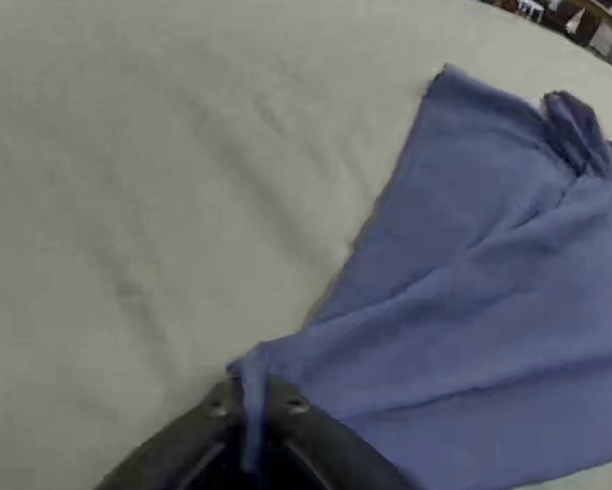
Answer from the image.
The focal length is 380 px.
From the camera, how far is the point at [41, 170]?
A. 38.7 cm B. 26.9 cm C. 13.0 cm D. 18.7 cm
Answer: D
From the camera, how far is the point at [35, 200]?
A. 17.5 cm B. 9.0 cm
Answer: A
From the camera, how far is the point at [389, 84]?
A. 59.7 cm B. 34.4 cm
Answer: B
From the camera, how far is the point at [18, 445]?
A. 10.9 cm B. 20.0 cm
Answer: A
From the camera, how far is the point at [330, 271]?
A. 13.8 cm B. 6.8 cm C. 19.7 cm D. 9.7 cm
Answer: C
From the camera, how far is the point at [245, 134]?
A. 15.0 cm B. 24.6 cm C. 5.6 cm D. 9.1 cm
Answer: B
